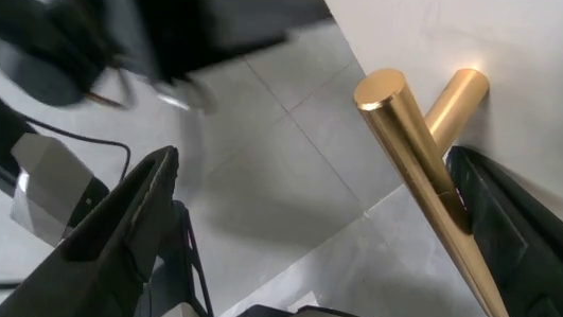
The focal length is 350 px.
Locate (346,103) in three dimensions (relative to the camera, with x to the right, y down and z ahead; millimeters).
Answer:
(120, -101, 640)

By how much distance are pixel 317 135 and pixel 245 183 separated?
182 millimetres

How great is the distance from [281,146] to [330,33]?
228 millimetres

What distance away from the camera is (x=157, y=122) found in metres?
0.60

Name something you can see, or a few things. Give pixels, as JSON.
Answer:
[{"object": "handle", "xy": [416, 151]}]

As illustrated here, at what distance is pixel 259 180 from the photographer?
72.2 centimetres

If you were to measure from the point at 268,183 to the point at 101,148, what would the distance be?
32.1cm

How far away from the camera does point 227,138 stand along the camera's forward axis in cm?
64.2

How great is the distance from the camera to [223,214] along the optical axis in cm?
77.3

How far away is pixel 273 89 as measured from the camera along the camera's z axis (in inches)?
23.47

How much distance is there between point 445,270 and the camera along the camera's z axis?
726 mm

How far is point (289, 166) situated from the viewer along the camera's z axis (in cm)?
71.0

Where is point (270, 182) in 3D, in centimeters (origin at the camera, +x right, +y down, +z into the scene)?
(-2.1, 5.2, 73.1)

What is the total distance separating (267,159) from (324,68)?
21.0cm

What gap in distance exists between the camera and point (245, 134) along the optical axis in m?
0.64
